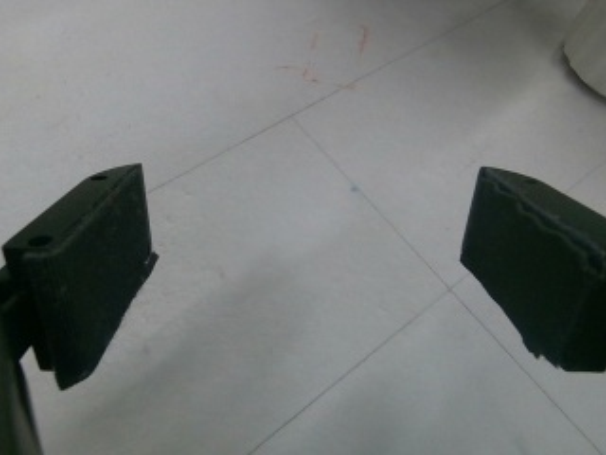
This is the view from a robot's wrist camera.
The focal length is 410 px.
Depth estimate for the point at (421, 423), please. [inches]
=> 4.9 in
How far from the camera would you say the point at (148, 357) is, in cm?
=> 12.4 cm
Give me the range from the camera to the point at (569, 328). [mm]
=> 73 mm
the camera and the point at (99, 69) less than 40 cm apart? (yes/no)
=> yes
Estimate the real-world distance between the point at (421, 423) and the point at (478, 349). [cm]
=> 3.1 cm
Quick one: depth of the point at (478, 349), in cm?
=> 13.6 cm
